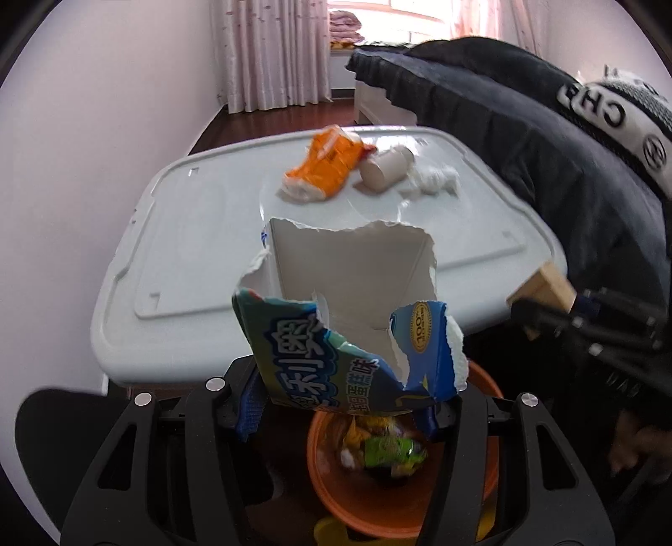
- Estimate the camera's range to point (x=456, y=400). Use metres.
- 0.070 metres
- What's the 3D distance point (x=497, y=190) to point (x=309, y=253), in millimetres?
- 415 millimetres
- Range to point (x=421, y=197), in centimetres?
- 34.6 centimetres
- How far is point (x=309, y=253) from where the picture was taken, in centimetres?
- 8.4 centimetres
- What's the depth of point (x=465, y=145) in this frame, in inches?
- 18.0 inches
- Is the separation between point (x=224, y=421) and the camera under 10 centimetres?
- yes
